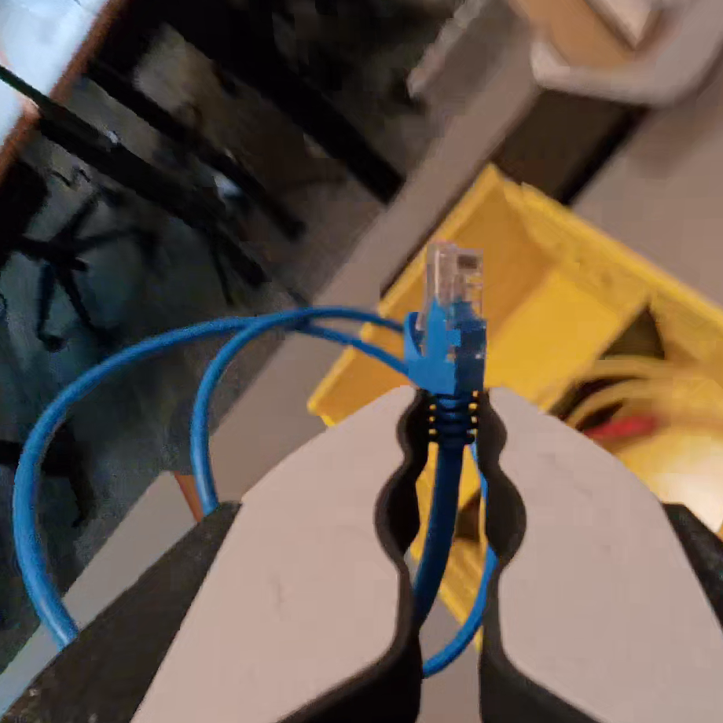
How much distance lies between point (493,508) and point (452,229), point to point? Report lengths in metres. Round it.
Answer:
0.37 metres
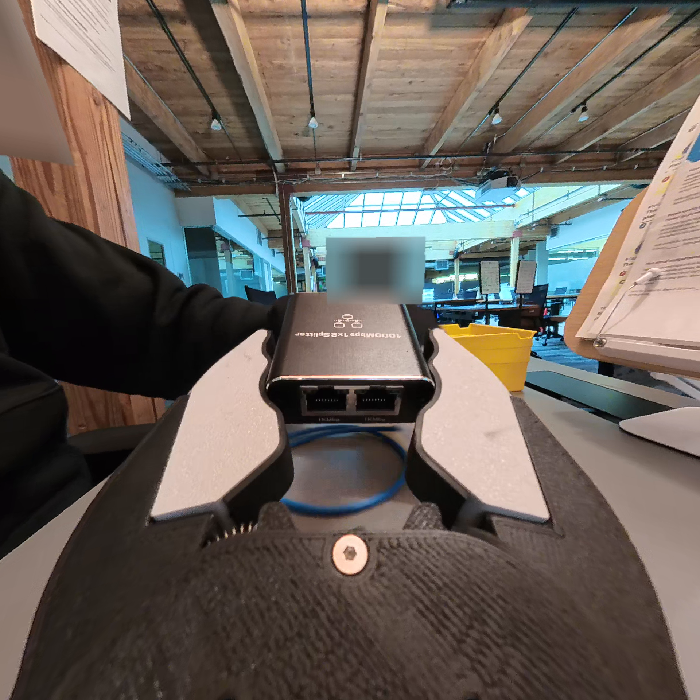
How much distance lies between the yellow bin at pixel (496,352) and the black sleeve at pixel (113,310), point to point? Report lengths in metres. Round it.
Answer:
0.52 metres
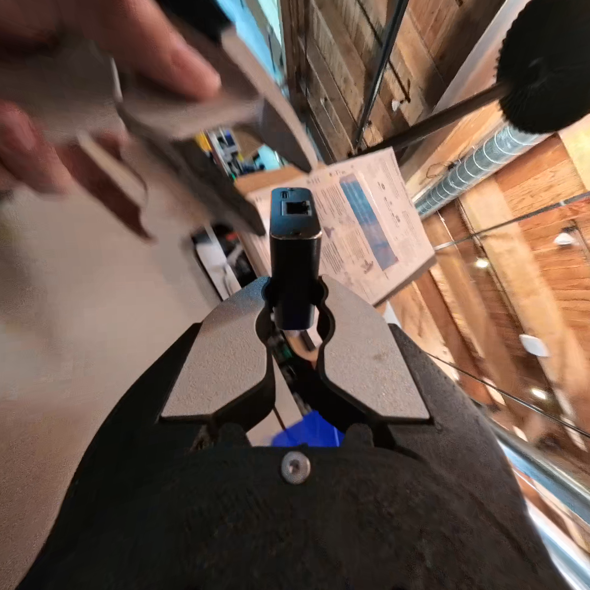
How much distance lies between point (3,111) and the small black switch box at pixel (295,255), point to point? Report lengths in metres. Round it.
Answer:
0.11 metres
